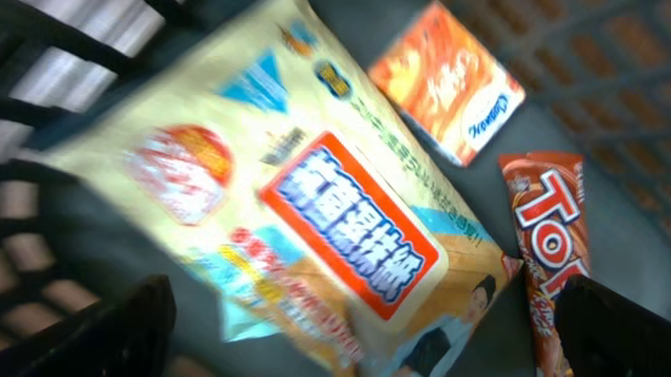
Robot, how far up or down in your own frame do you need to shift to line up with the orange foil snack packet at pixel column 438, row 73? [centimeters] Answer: 2.2 up
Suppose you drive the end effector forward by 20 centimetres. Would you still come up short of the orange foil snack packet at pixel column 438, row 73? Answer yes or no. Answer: No.
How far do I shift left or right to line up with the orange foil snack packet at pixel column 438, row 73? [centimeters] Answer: 4.0 to the right
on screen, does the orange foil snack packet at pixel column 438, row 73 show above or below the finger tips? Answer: Above.
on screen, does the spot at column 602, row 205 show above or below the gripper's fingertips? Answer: Above.
